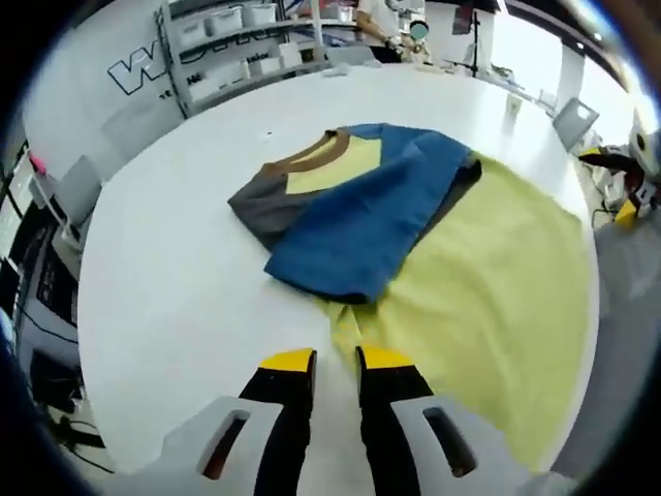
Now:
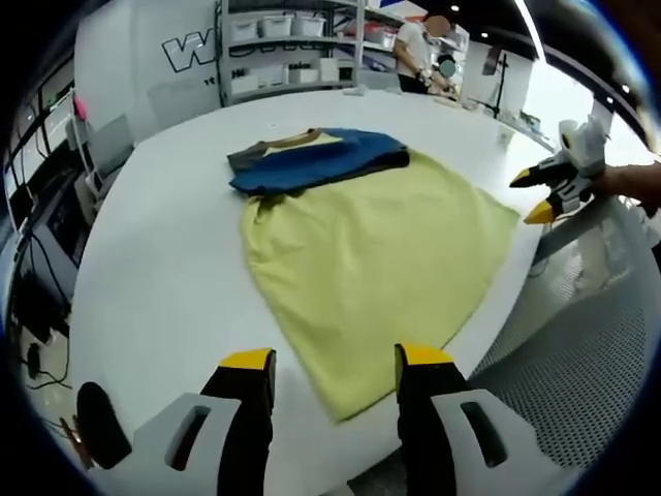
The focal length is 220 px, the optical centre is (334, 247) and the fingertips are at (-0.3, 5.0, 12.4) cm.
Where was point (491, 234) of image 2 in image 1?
[576, 258]
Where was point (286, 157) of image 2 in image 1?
[343, 197]
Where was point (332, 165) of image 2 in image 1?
[409, 202]
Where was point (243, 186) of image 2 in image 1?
[308, 285]
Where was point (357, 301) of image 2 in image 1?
[524, 411]
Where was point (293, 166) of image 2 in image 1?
[356, 213]
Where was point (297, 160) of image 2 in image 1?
[357, 198]
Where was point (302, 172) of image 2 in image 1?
[378, 225]
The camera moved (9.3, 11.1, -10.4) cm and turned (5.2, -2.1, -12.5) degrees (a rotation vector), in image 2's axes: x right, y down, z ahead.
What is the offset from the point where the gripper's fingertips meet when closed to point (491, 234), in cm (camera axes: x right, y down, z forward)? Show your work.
Match in image 1: (576, 258)
Lens distortion: too large to triangulate
Depth: about 23.4 cm
Right of the camera: about 20.5 cm
Down from the camera: about -1.8 cm
Offset = (right, down, depth) - fingertips = (20.5, -1.8, 23.4) - (-0.3, 5.0, 12.4) = (20.8, -6.8, 11.0) cm
Is that point where the fingertips would close? no
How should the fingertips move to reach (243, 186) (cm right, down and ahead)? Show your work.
Match in image 1: (308, 285)
Lens distortion: small
With the camera's turn undone = (308, 285) rotated by (-5.2, 2.1, 12.5) degrees = (306, 300)
Shift in y = 300 - 186 = 114 px
Pixels from centre = 300 - 247 = 53 px
Depth = (focal length * move down - pixels from centre * move ahead) / shift = (220 * 11.1 - 53 * (-10.4)) / 114 = (2442 - (-551.2)) / 114 = 2993.2 / 114 = 26.3 cm
Right of the camera: about -11.9 cm
Down from the camera: about -8.0 cm
Offset = (right, down, depth) - fingertips = (-11.9, -8.0, 26.3) - (-0.3, 5.0, 12.4) = (-11.6, -13.0, 13.9) cm
Is that point where the fingertips would close? no
